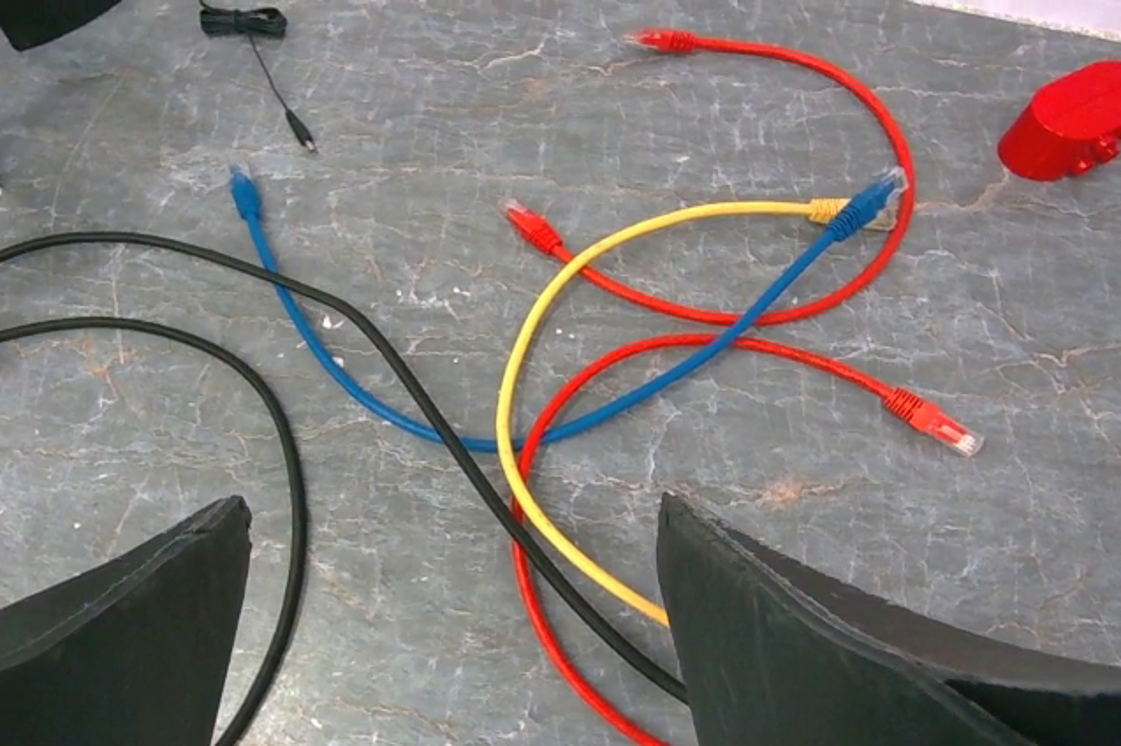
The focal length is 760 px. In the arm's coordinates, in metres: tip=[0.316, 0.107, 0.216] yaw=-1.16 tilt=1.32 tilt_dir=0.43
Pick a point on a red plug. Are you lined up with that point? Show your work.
Red plug: at (903, 403)
Where the gripper would land if it went straight down: (504, 658)
Gap right in the picture ≈ 0.190 m
Gap up in the picture ≈ 0.109 m
Picture right, in the arm's axes = (cos(yaw), sin(yaw)) = (cos(-1.16), sin(-1.16)) = (0.399, -0.917)
Picture up, in the arm's axes = (-sin(yaw), cos(yaw)) = (0.917, 0.399)
Move = gap right · picture right + gap up · picture up = 0.190 · (0.399, -0.917) + 0.109 · (0.917, 0.399) = (0.176, -0.131) m
New position = tip + move = (0.316, 0.107) + (0.176, -0.131) = (0.492, -0.024) m
Length of the move = √(0.176² + (-0.131)²) = 0.219 m
Lined up (within 0.02 m)? 0.219 ≥ 0.02, so no
